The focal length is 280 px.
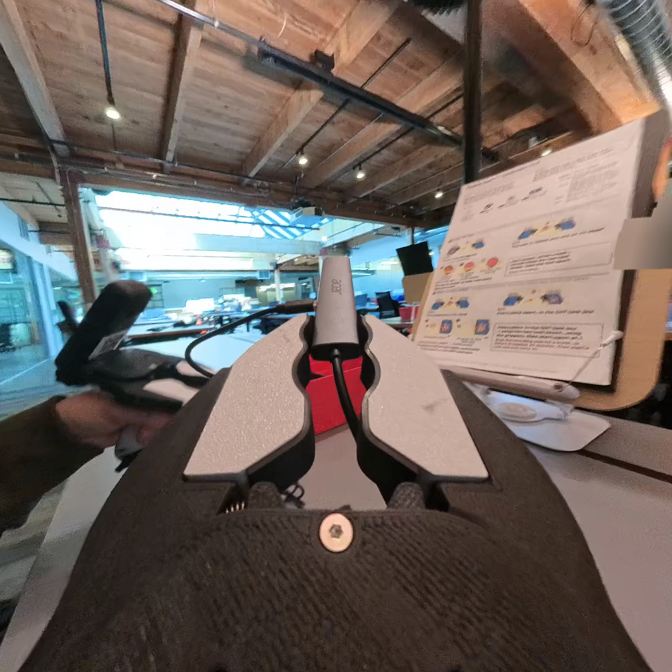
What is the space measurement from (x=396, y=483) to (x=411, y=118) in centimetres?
435.3

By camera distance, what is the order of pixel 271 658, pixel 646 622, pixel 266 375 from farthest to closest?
pixel 646 622
pixel 266 375
pixel 271 658

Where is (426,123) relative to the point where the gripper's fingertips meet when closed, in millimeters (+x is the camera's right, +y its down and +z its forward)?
(1141, -2674, 3412)

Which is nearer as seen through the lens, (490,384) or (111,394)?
(111,394)

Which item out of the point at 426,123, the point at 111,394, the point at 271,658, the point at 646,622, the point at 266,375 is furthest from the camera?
the point at 426,123

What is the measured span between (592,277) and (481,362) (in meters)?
0.18

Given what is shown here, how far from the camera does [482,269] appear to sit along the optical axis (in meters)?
0.51

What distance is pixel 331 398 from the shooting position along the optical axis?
49.7 cm

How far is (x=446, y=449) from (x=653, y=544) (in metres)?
0.35

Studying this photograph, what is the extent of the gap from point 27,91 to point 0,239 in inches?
108.06

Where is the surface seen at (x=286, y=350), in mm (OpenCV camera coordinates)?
(-18, 5, 102)

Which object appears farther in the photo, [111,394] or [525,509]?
[111,394]

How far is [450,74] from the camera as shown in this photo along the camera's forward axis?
310.8 cm

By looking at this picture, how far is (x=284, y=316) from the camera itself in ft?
13.30

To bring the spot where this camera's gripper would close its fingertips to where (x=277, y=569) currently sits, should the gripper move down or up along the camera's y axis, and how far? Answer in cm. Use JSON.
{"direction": "down", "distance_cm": 4.6}

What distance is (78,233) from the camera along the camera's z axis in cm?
414.9

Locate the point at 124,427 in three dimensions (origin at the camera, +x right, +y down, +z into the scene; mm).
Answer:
(-223, 96, 296)

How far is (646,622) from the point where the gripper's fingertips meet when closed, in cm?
29.5

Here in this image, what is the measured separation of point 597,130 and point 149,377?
540.2 cm

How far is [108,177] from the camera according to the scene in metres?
4.33

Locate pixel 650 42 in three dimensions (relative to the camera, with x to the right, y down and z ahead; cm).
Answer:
(236.4, -220.6, 212.2)

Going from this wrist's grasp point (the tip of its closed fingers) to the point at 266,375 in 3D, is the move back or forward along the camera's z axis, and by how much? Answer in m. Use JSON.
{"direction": "back", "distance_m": 0.054}

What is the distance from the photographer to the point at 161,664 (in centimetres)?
3.7

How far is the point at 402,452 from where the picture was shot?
2.68 inches

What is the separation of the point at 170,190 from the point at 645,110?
6.62 meters

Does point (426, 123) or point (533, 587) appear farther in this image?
point (426, 123)

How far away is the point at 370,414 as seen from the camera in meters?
0.08
